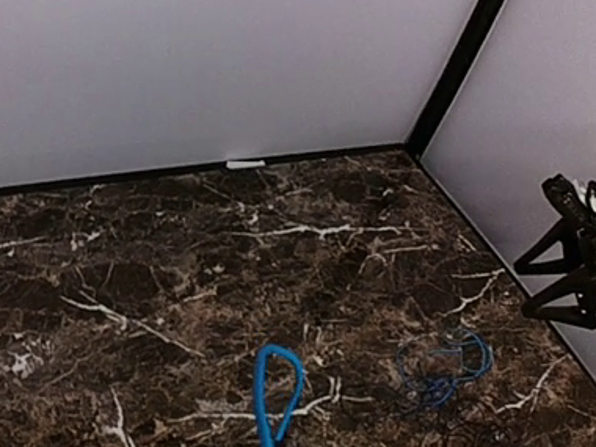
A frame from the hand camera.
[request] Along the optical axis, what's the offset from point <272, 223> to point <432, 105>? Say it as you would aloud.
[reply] twenty-four centimetres
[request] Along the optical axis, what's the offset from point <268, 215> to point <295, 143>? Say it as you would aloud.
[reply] thirteen centimetres
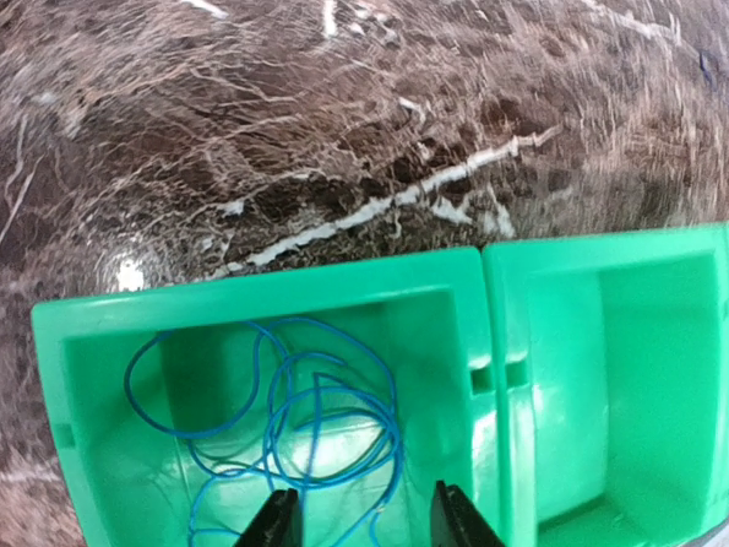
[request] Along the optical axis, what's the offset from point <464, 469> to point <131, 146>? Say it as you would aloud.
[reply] six centimetres
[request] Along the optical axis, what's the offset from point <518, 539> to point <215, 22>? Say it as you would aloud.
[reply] seven centimetres
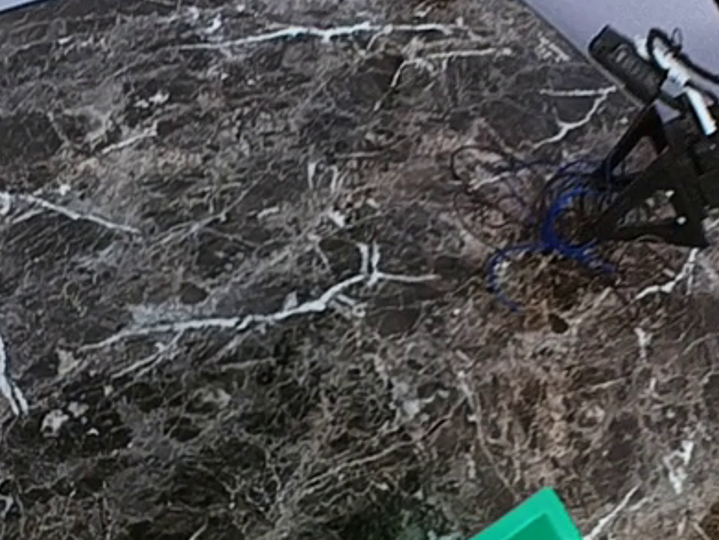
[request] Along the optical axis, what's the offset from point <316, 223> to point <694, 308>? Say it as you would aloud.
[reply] six centimetres
